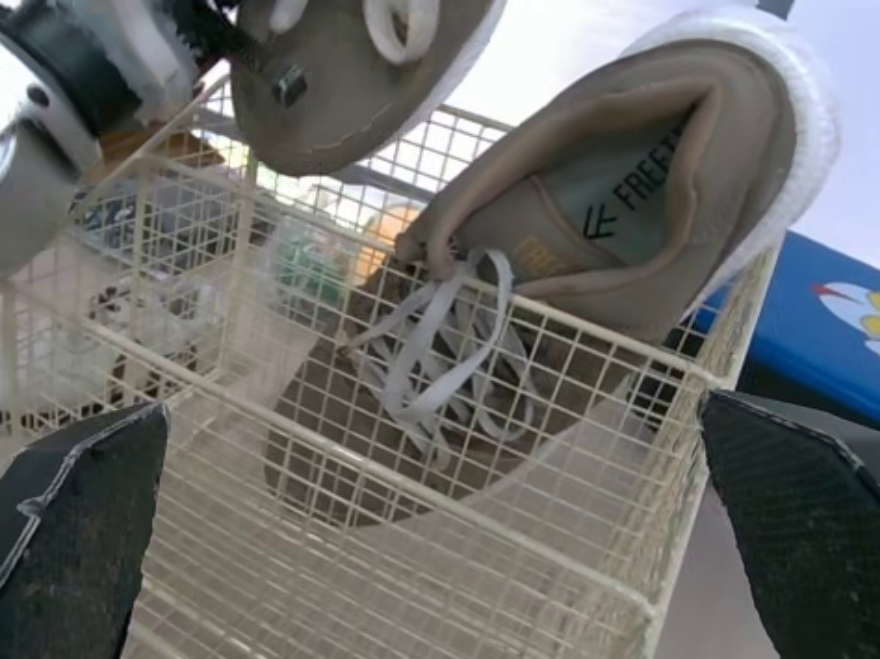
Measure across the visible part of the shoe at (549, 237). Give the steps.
Physical size ≈ 7.9 cm
Edges: (478, 160), (644, 340)
Size in the image = sqrt((644 - 478)^2 + (340 - 160)^2) = 245 px
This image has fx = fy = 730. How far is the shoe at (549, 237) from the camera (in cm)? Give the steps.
Depth = focal length * physical size / size in the image = 730 * 7.9 / 245 = 23.5 cm
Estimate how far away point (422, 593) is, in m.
0.36
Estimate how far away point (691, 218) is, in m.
0.21
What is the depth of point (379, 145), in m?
0.25
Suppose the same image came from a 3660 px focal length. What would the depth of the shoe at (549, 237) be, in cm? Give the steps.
Depth = focal length * physical size / size in the image = 3660 * 7.9 / 245 = 118.0 cm
